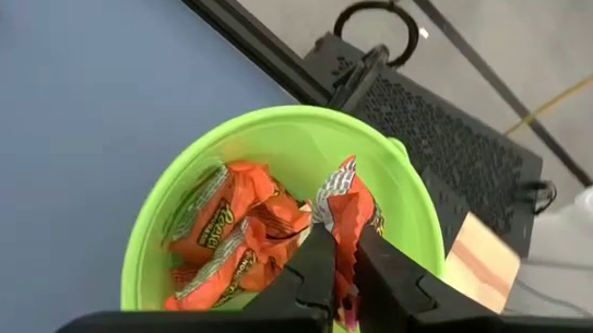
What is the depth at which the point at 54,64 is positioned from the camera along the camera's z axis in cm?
22.6

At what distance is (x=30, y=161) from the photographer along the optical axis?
21.5 centimetres

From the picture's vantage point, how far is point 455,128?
71.6 centimetres

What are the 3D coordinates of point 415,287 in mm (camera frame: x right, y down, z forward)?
(23, 23, 65)

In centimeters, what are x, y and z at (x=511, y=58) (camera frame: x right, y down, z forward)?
(103.6, -52.1, 165.1)

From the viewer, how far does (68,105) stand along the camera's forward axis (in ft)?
0.741

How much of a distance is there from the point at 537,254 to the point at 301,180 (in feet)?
4.003

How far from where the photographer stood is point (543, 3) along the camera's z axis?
5.899 feet

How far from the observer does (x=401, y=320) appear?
61 millimetres

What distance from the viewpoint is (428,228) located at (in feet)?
0.575

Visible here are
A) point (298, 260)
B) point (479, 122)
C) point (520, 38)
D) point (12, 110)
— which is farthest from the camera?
point (520, 38)

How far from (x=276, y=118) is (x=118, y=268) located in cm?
14.9

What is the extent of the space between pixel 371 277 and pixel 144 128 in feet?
0.674

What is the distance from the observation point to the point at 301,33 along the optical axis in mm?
1256

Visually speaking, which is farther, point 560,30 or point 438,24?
point 560,30

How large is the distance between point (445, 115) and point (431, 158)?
100 millimetres

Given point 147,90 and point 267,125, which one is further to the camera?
point 147,90

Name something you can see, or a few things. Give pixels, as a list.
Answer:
- lime green basket [179,198]
- orange-wrapped candy [344,214]
